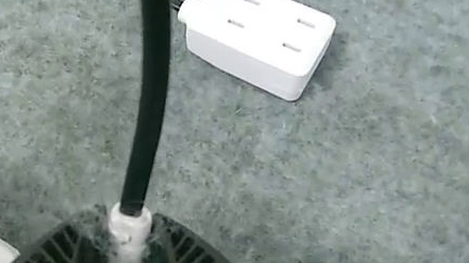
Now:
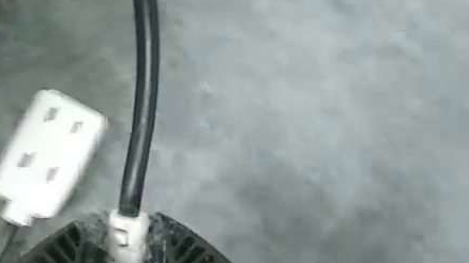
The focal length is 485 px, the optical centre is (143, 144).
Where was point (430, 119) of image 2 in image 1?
out of view
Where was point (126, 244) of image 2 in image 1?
moved
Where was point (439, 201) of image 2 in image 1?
out of view
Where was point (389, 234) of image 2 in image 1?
out of view
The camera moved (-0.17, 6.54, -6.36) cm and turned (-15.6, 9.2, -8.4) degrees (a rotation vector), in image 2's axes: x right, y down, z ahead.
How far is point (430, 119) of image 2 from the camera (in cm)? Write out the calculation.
Same point in image 1: out of view, so can't triangulate
Depth by eye ≈ 24.4 cm
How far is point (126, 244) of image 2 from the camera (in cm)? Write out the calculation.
Same point in image 1: it moved, so can't triangulate
Depth by eye ≈ 11.9 cm
